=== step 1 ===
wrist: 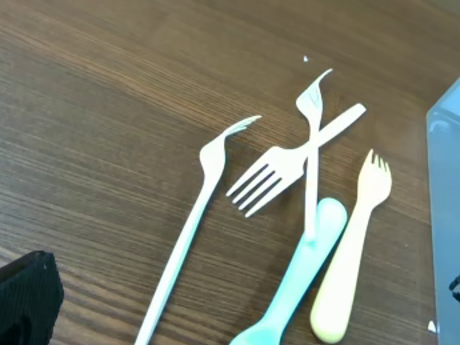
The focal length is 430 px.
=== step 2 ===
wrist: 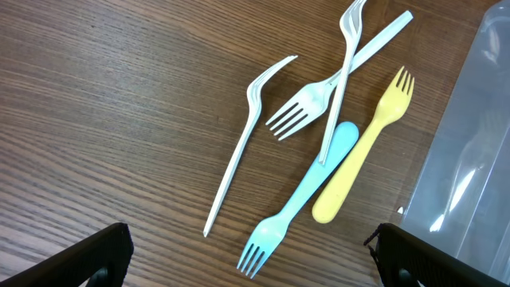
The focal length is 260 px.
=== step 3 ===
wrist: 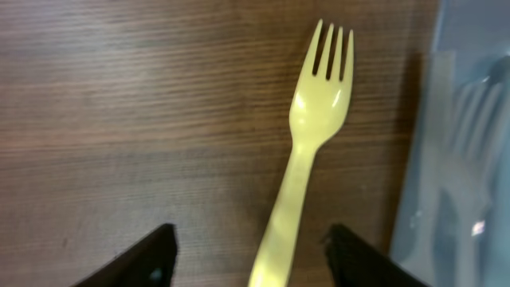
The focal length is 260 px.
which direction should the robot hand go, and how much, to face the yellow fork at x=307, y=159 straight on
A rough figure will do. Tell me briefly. Just 1 inch to the right and 0 inches up.
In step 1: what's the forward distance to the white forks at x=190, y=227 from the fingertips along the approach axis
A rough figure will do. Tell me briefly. 5 inches in the pointing direction.
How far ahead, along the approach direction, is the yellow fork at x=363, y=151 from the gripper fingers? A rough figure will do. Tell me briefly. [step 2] The yellow fork at x=363, y=151: 5 inches.
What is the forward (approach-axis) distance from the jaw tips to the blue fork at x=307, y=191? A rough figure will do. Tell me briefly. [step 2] About 4 inches along the axis.
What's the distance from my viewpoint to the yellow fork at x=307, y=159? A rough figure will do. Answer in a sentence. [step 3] That's 5 inches.
